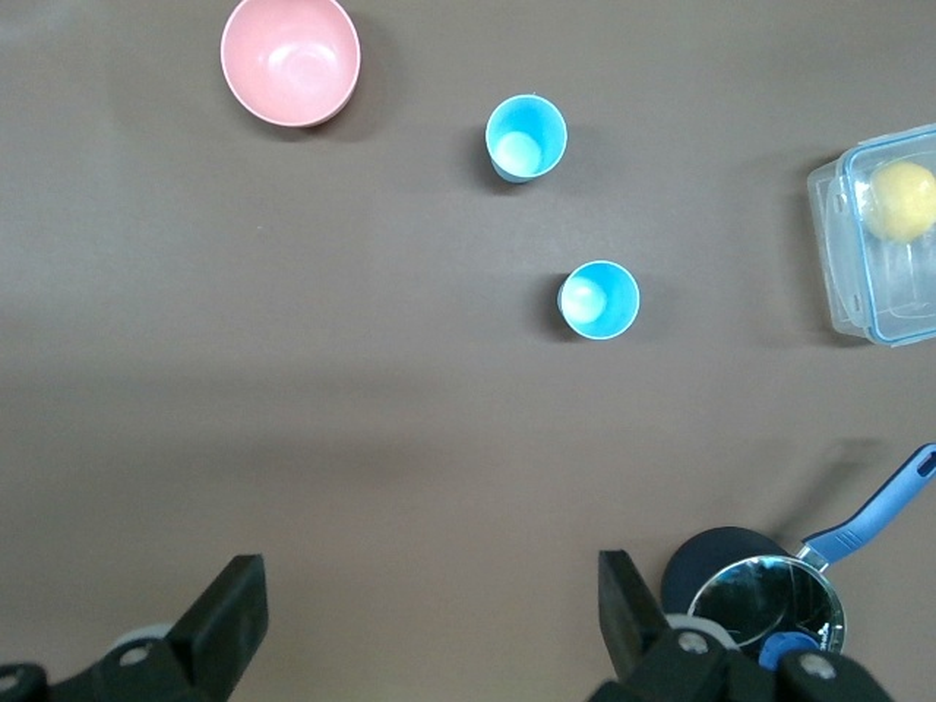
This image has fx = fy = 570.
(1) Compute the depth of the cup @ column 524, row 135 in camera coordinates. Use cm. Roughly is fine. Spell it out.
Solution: sixty-one centimetres
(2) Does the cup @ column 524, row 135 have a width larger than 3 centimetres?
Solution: yes
